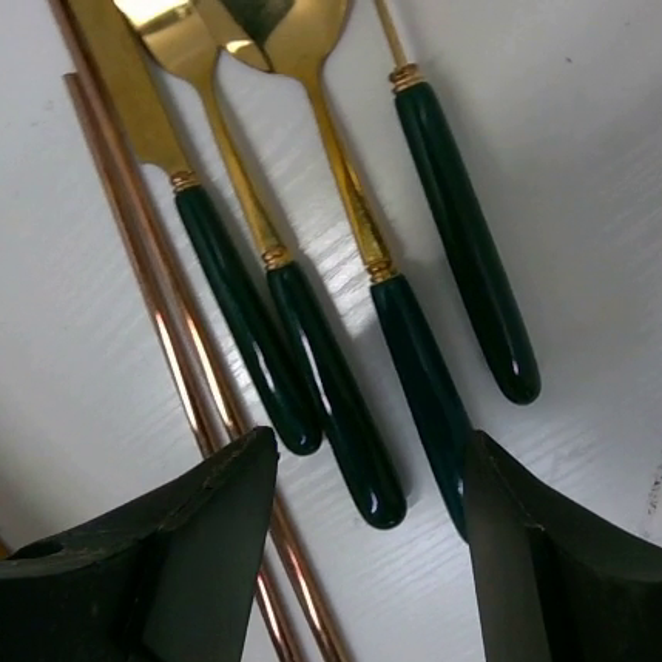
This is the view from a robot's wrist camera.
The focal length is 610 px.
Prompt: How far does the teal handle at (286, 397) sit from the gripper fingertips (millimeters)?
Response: 34 millimeters

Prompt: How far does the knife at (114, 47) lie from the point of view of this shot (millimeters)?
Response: 158 millimeters

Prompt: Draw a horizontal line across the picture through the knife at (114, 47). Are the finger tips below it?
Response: yes

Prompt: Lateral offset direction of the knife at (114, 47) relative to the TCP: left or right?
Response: left

